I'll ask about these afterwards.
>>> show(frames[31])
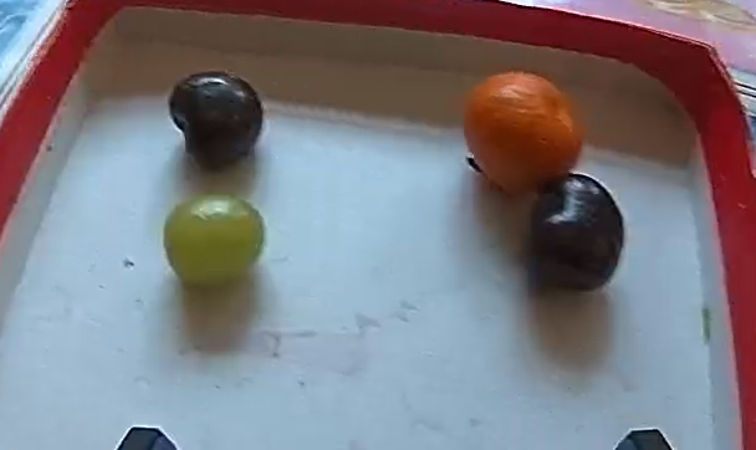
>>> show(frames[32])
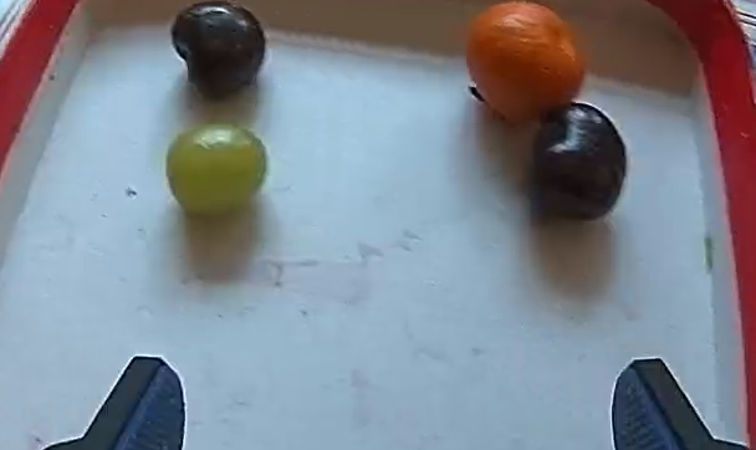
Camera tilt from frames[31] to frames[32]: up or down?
Down.
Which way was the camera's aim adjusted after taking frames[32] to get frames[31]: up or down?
Up.
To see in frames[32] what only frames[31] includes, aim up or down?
Up.
